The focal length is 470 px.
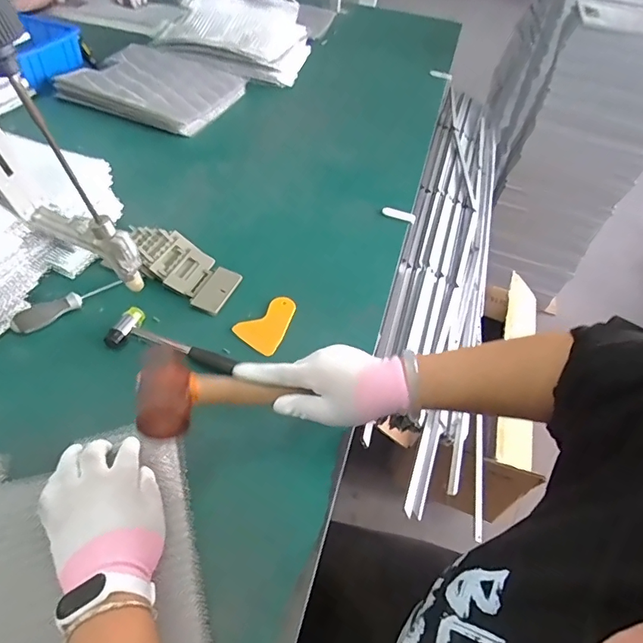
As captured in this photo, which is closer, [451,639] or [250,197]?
[451,639]

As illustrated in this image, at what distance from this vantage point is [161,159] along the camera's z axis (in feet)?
3.030

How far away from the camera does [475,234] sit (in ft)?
3.473

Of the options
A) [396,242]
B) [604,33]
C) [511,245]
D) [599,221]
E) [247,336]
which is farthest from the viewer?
[511,245]

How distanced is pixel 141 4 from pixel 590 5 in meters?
1.280

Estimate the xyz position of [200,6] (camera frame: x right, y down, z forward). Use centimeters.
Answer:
(-31.7, -82.7, 122.3)

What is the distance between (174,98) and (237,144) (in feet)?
0.644

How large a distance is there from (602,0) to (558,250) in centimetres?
72.7

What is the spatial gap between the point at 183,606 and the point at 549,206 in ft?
5.009

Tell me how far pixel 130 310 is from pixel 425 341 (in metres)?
0.551

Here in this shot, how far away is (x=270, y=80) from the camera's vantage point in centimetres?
116.0

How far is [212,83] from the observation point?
107.7 centimetres

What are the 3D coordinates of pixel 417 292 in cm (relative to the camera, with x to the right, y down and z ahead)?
(19.1, -5.8, 92.9)

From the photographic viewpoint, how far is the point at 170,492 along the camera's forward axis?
0.485 m

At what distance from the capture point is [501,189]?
151.4cm

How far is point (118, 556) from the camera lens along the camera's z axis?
39.3cm

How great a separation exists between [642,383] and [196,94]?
3.374ft

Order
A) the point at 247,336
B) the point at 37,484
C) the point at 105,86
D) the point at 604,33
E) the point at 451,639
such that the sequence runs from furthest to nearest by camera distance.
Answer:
the point at 604,33 → the point at 105,86 → the point at 247,336 → the point at 37,484 → the point at 451,639

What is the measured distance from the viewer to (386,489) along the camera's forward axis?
1201 mm

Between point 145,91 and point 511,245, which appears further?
point 511,245

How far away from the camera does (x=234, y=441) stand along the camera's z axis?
546 millimetres

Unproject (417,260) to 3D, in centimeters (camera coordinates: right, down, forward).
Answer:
(19.3, -12.3, 93.8)

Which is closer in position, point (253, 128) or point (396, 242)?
point (396, 242)
